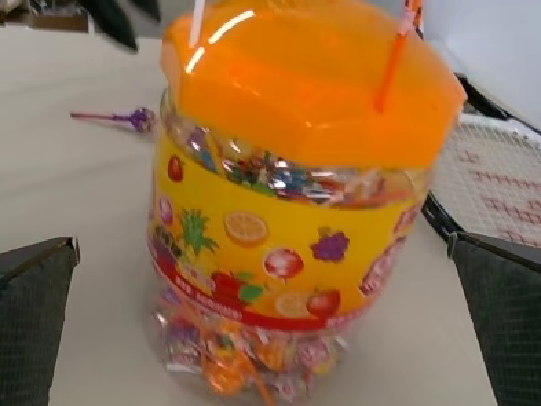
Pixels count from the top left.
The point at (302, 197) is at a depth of 23.7 cm.
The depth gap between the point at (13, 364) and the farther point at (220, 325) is 22.4 cm.
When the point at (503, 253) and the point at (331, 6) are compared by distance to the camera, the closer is the point at (503, 253).
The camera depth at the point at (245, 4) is 25.8 cm.
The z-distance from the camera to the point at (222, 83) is 22.7 cm.
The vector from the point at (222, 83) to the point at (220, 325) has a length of 13.6 cm.
